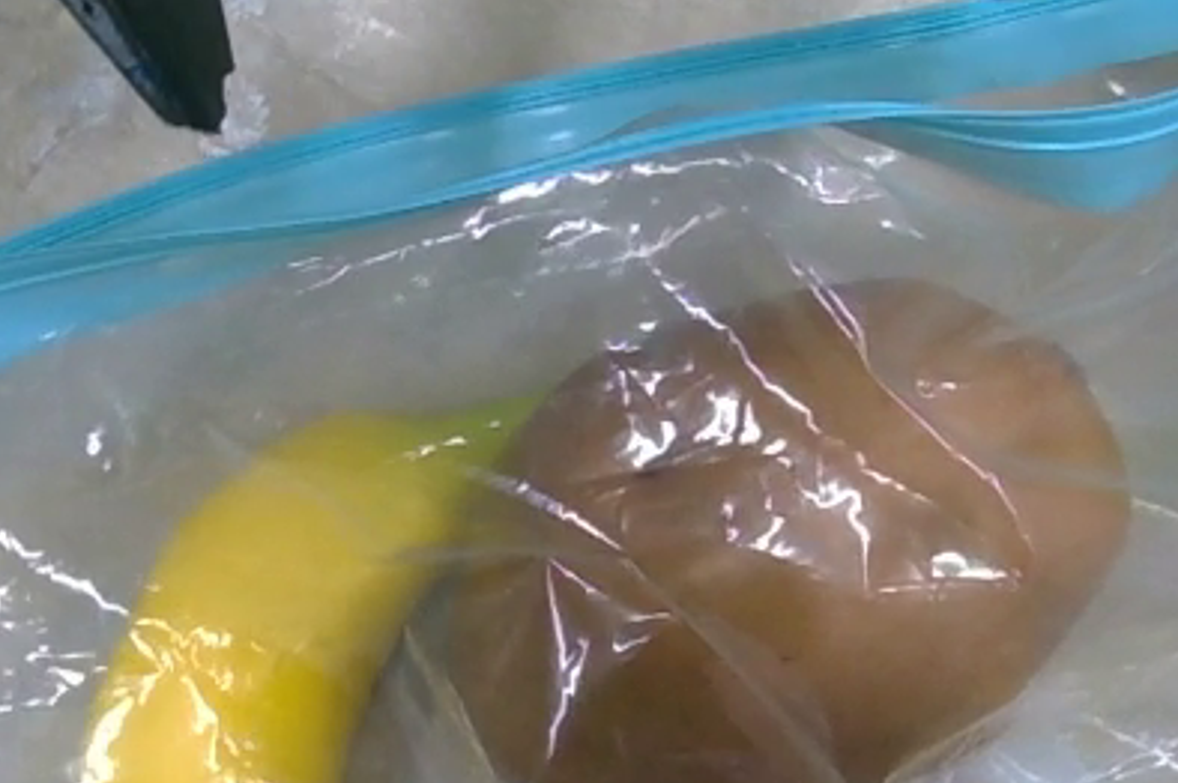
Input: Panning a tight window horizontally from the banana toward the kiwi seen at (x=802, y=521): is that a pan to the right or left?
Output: right
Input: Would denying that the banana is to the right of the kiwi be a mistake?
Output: no
